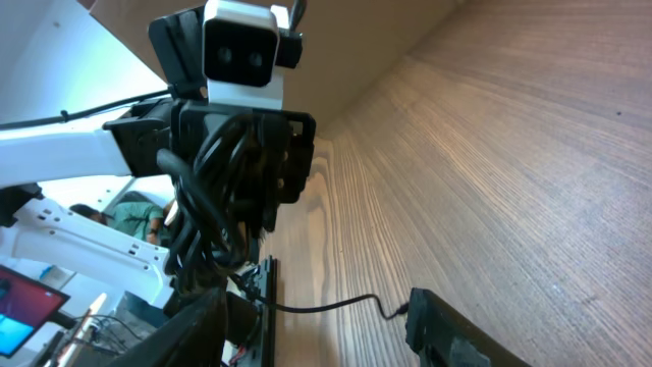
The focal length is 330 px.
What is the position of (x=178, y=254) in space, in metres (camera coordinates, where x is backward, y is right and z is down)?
(-0.166, -0.073, 0.036)

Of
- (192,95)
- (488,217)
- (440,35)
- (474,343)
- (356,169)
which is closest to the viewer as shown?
(474,343)

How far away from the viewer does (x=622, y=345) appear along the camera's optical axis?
0.739 ft

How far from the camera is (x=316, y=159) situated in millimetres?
816

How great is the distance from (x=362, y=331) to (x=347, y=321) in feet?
0.10

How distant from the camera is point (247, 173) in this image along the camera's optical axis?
0.18 meters

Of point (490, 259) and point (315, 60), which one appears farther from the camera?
point (315, 60)

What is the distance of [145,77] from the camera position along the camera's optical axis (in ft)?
6.76

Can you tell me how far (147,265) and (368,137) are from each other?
468mm

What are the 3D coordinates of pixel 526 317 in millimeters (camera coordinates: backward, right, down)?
(-276, 172, 114)

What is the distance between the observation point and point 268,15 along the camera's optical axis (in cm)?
19.4

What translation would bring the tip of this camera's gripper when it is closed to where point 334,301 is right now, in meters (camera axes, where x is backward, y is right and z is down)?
(-0.357, 0.017, 0.127)

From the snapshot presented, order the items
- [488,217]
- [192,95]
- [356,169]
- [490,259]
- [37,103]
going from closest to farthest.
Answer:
1. [192,95]
2. [490,259]
3. [488,217]
4. [356,169]
5. [37,103]

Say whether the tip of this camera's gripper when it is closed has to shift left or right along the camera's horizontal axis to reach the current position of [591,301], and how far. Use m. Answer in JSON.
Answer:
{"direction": "right", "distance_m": 0.207}

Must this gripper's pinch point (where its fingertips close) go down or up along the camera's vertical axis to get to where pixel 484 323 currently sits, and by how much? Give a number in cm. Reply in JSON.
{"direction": "down", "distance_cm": 9.3}

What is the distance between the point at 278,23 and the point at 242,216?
0.386 feet

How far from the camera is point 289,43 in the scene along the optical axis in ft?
0.68

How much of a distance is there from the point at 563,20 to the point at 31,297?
1716 millimetres

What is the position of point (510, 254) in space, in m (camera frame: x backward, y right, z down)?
(-0.320, 0.183, 0.070)

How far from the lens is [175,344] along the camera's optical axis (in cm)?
6.3

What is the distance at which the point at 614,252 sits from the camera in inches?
10.31

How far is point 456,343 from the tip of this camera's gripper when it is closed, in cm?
4.0

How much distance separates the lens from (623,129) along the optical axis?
32.0 cm

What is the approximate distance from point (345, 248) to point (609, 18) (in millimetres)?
468

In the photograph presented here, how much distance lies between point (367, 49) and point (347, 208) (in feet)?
1.51

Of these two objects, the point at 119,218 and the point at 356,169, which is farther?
the point at 119,218
